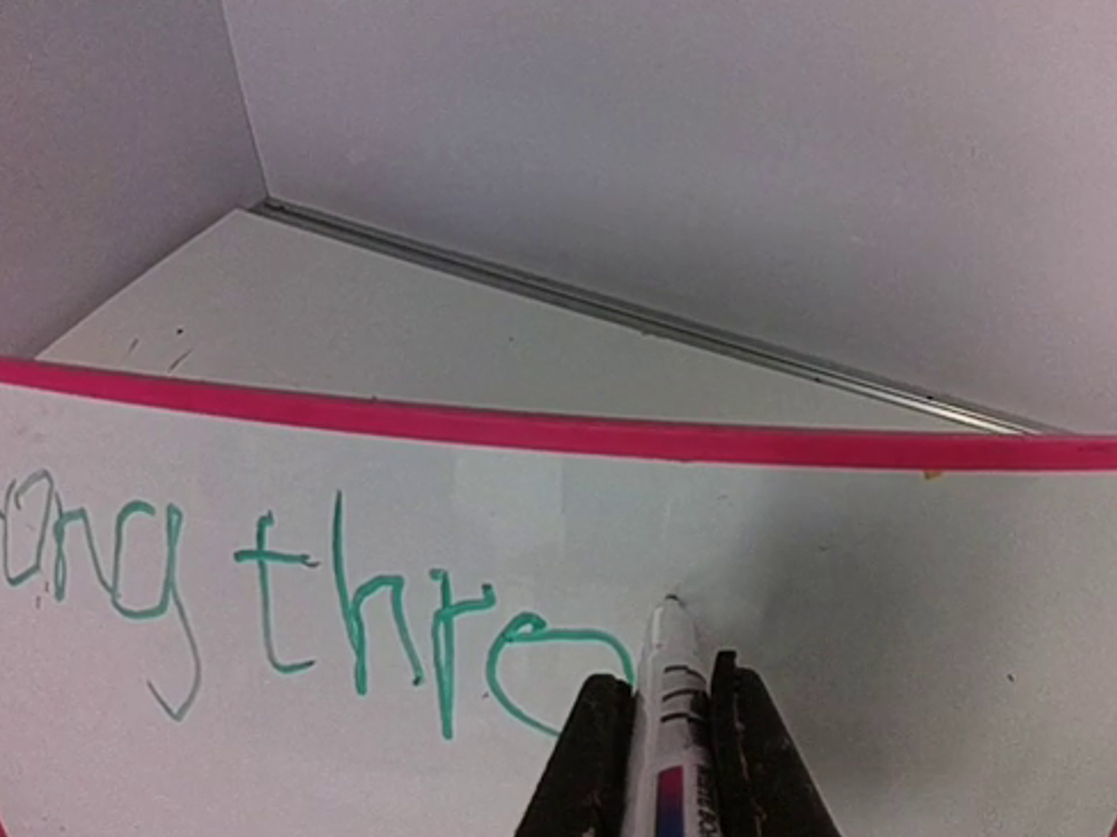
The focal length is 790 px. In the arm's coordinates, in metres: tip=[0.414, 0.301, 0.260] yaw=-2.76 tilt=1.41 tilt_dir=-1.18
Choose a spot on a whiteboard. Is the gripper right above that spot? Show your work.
Whiteboard: at (462, 560)
Spot straight below the gripper: (684, 706)
Error right in the image ≈ -0.040 m
Error up in the image ≈ 0.039 m
Image right, in the arm's axes = (cos(yaw), sin(yaw)) = (cos(-2.76), sin(-2.76)) = (-0.928, -0.372)
Image up, in the arm's axes = (-sin(yaw), cos(yaw)) = (0.372, -0.928)
Move = error right × image right + error up × image up = -0.040 × (-0.928, -0.372) + 0.039 × (0.372, -0.928) = (0.052, -0.021) m
Goal = tip + move = (0.414, 0.301) + (0.052, -0.021) = (0.466, 0.280) m
Distance to move = √(0.052² + (-0.021)²) = 0.056 m
Lined up (within 0.02 m)? 0.056 ≥ 0.02, so no
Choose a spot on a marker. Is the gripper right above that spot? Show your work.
Marker: at (670, 817)
Spot straight below the gripper: (684, 706)
Error right in the image ≈ -0.002 m
Error up in the image ≈ -0.023 m
Image right, in the arm's axes = (cos(yaw), sin(yaw)) = (cos(-2.76), sin(-2.76)) = (-0.928, -0.372)
Image up, in the arm's axes = (-sin(yaw), cos(yaw)) = (0.372, -0.928)
Move = error right × image right + error up × image up = -0.002 × (-0.928, -0.372) + (-0.023) × (0.372, -0.928) = (-0.007, 0.022) m
Goal = tip + move = (0.414, 0.301) + (-0.007, 0.022) = (0.407, 0.323) m
Distance to move = √((-0.007)² + 0.022²) = 0.023 m
Lined up (within 0.02 m)? 0.023 ≥ 0.02, so no
